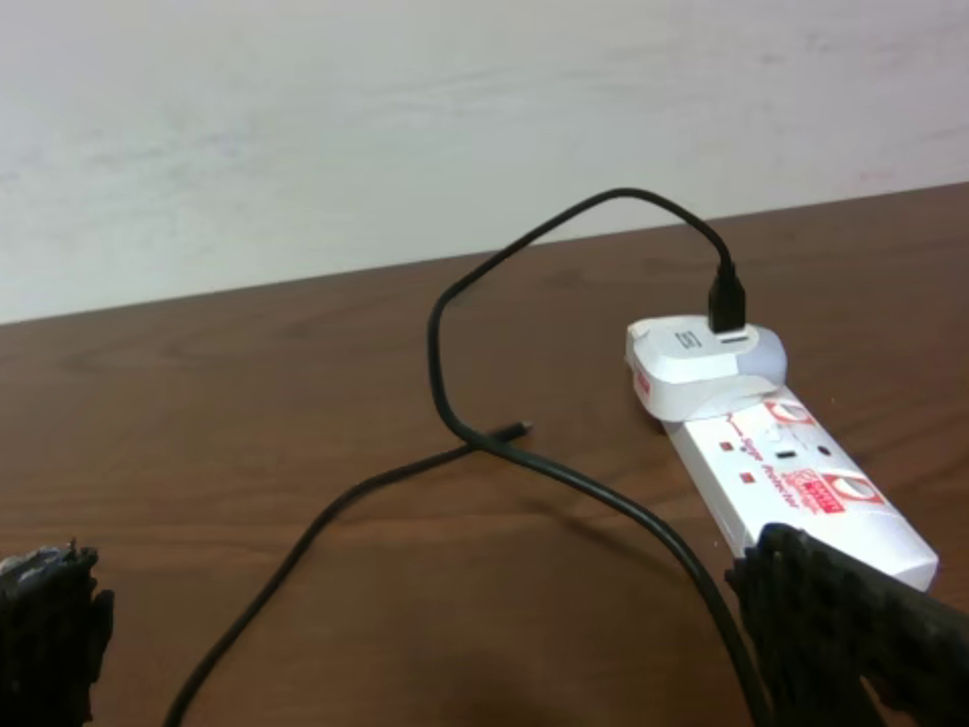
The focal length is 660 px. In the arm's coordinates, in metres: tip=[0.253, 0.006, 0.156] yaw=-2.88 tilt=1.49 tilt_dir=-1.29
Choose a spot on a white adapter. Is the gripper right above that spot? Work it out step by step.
White adapter: at (774, 471)
Going straight down, the gripper lands: below the picture
Error right in the picture ≈ 0.142 m
Error up in the picture ≈ 0.162 m
Picture right, in the arm's axes = (cos(yaw), sin(yaw)) = (cos(-2.88), sin(-2.88)) = (-0.966, -0.259)
Picture up, in the arm's axes = (-sin(yaw), cos(yaw)) = (0.259, -0.966)
Move = error right · picture right + error up · picture up = 0.142 · (-0.966, -0.259) + 0.162 · (0.259, -0.966) = (-0.095, -0.193) m
New position = tip + move = (0.253, 0.006) + (-0.095, -0.193) = (0.158, -0.187) m
Distance to move = √((-0.095)² + (-0.193)²) = 0.215 m
Lined up (within 0.02 m)? 0.215 ≥ 0.02, so no
